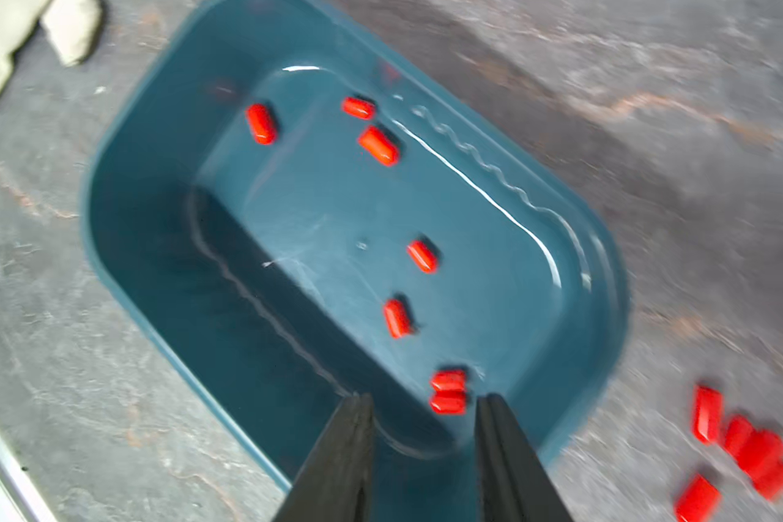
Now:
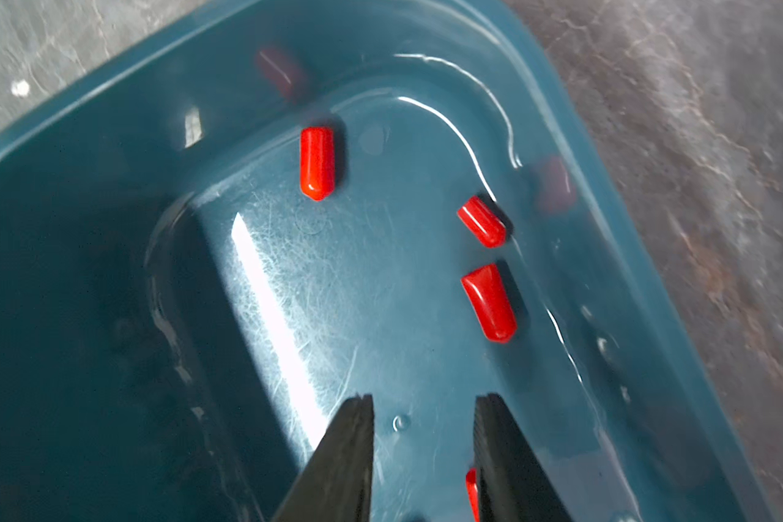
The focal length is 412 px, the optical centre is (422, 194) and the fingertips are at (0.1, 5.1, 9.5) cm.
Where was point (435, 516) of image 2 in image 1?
[403, 288]
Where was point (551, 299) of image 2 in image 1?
[413, 129]
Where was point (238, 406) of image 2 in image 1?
[268, 283]
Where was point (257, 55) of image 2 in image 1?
[205, 86]
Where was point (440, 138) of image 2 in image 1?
[320, 77]
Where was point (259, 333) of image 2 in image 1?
[265, 235]
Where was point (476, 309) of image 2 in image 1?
[372, 153]
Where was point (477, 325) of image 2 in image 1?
[379, 164]
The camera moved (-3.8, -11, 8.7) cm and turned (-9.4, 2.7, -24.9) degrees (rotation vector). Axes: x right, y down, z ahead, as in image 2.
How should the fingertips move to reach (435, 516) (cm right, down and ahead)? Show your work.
Same point in image 1: (403, 288)
Lens distortion: small
Corrected for the turn = (403, 288) rotated by (9.4, -2.7, 24.9) degrees = (362, 201)
Disparity in y = 201 - 516 = -315 px
Pixels from centre = 201 - 194 = 7 px
Depth = (focal length * move down - pixels from centre * move ahead) / disparity = (412 * (-11) - 7 * 8.7) / (-315) = (-4532 - 60.9) / (-315) = -4592.9 / (-315) = 14.6 cm
Right of the camera ~ 0.4 cm
Down from the camera ~ 10.7 cm
Offset = (right, down, depth) - fingertips = (0.4, 10.7, 14.6) - (0.1, 5.1, 9.5) = (0.3, 5.6, 5.1) cm
Between the fingers? no
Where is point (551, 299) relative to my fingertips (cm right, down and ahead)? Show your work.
Same point in image 1: (413, 129)
Lens distortion: small
Corrected for the turn = (413, 129) rotated by (9.4, -2.7, 24.9) degrees = (438, 57)
Disparity in y = 57 - 299 = -242 px
Pixels from centre = 57 - 194 = -137 px
Depth = (focal length * move down - pixels from centre * move ahead) / disparity = (412 * (-11) - (-137) * 8.7) / (-242) = (-4532 - (-1191.9)) / (-242) = -3340.1 / (-242) = 13.8 cm
Right of the camera ~ 4.3 cm
Down from the camera ~ 3.3 cm
Offset = (right, down, depth) - fingertips = (4.3, 3.3, 13.8) - (0.1, 5.1, 9.5) = (4.2, -1.8, 4.3) cm
Between the fingers? no
